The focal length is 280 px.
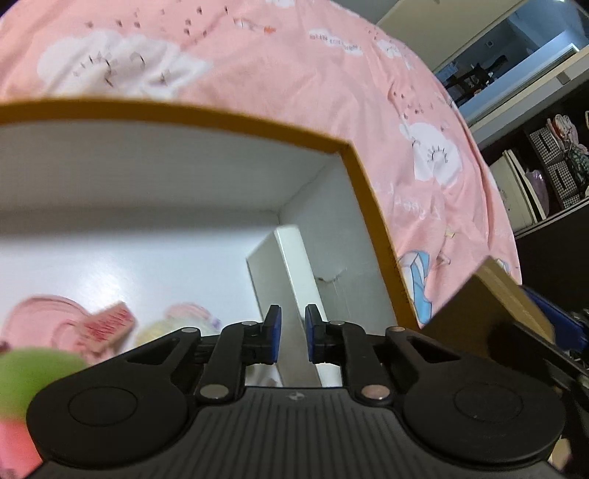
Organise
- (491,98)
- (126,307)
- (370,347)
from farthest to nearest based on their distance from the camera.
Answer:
(491,98) → (126,307) → (370,347)

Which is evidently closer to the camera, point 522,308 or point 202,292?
point 522,308

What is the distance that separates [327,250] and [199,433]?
187mm

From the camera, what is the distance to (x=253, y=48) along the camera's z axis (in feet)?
0.94

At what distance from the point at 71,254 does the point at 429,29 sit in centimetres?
250.2

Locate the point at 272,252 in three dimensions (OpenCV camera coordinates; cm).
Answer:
(-1.6, 0.5, 19.5)

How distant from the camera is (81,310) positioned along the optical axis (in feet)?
0.41

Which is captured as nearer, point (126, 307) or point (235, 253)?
point (126, 307)

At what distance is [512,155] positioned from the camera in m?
1.49

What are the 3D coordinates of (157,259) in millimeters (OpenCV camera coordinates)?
(-107, 11, 193)

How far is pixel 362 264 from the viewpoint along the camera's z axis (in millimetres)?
195

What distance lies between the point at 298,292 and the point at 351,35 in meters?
0.83

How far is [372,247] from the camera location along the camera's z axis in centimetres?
18.6

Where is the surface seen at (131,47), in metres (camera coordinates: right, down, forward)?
(-0.198, -0.238, 0.220)

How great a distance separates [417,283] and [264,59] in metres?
0.32

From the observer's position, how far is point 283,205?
0.27 metres

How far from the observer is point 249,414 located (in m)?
0.05

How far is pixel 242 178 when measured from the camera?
204mm

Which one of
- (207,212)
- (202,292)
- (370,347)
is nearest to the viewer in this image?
(370,347)

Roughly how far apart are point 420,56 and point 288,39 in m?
2.11

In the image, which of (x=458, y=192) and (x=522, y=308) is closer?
(x=522, y=308)

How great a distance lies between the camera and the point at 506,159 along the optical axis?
1.54m

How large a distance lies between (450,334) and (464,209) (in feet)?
1.37
